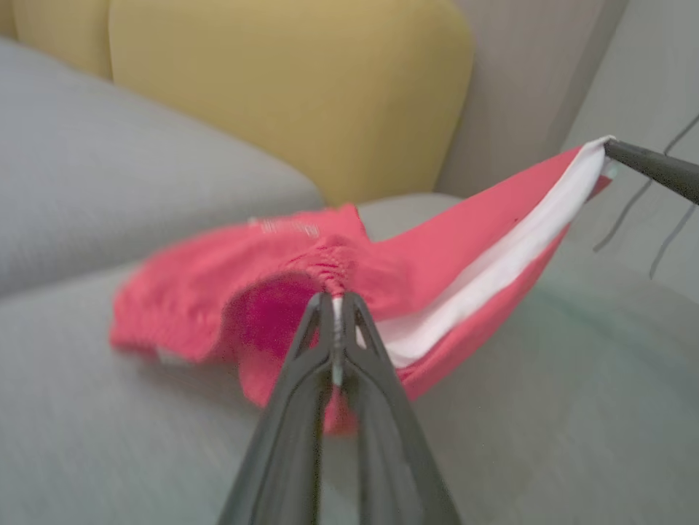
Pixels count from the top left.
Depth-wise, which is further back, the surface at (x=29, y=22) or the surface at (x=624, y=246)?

The surface at (x=29, y=22)

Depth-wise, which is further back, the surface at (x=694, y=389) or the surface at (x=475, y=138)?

The surface at (x=475, y=138)

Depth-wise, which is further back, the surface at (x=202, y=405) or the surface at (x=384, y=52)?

The surface at (x=384, y=52)

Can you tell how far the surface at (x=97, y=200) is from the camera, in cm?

~41.4 cm

